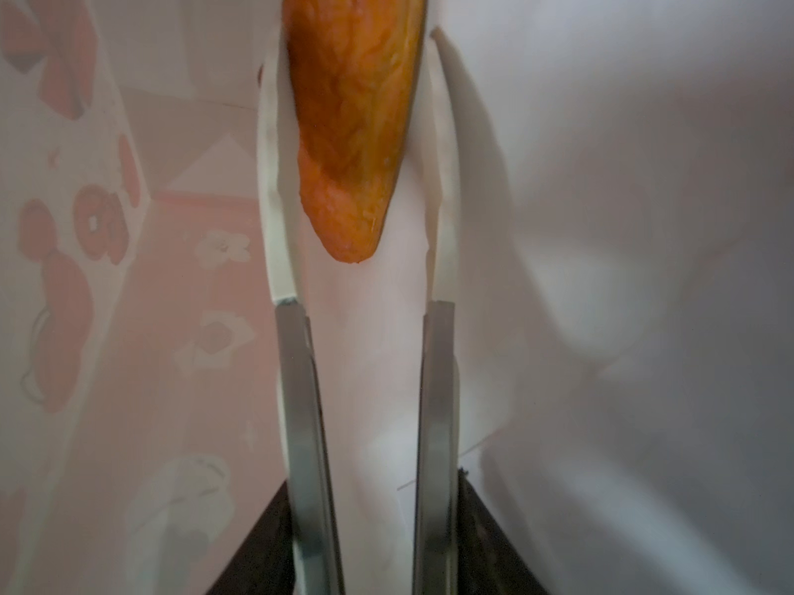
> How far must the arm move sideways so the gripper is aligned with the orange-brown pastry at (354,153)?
0.7 cm to the left
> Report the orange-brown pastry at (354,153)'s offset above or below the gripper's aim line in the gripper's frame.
7.7 cm up
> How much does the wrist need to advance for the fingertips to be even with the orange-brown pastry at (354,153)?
7.8 cm
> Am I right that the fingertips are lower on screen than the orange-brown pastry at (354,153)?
yes
